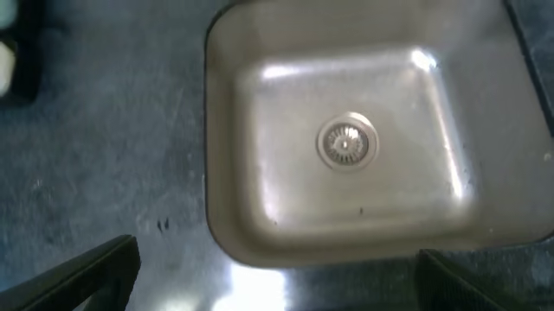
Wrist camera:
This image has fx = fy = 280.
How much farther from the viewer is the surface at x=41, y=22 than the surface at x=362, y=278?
108 millimetres.
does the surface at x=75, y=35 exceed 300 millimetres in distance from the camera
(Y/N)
Y.
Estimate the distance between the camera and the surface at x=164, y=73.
383 millimetres.
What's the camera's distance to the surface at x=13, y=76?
381 millimetres.
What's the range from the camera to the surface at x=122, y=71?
387 millimetres.
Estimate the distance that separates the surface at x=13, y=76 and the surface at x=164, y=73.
205 millimetres.
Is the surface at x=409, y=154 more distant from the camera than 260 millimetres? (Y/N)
Y.
